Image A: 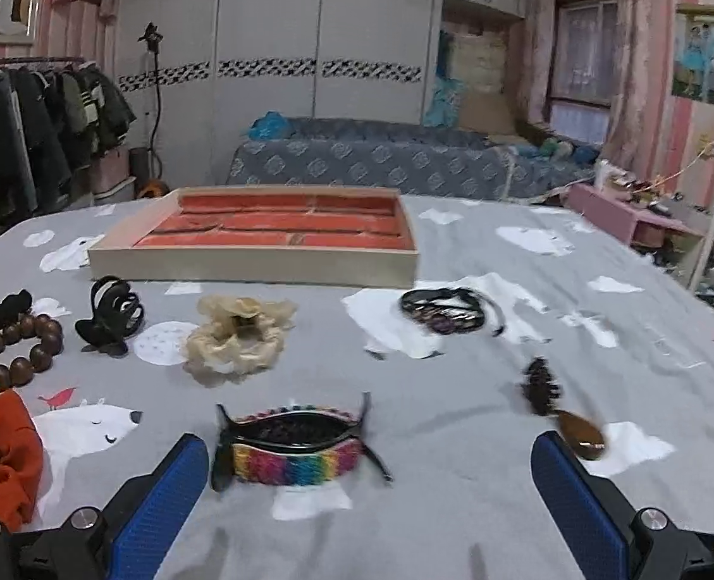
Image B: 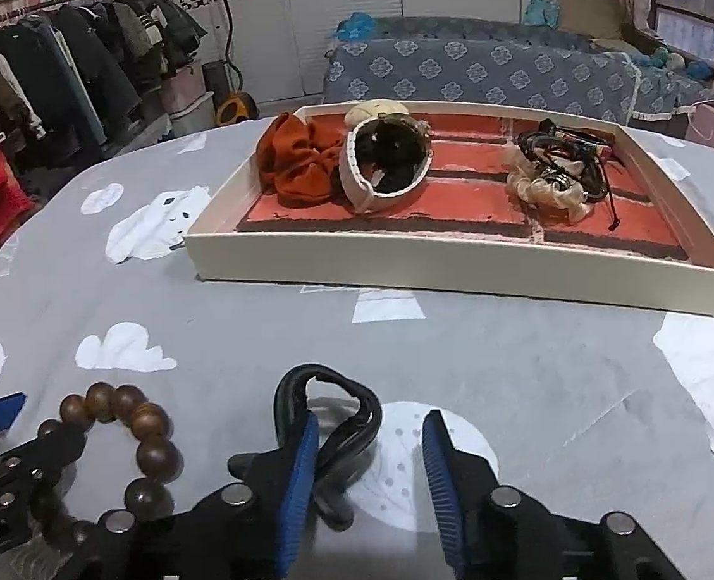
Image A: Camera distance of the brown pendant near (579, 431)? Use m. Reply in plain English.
Looks like 0.187 meters.

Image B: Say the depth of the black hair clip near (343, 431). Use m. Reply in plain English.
Looks like 0.135 meters.

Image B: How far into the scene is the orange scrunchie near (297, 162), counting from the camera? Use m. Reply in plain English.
The depth is 0.270 meters.

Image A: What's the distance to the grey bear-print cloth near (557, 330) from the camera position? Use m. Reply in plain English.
Roughly 0.292 meters from the viewpoint.

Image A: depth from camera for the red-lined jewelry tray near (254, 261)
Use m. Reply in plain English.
Estimated at 0.333 meters.

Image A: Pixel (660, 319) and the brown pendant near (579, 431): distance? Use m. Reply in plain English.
approx 0.231 meters

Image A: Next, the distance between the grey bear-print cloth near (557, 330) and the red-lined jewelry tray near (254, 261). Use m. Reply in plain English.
I'd say 0.264 meters.

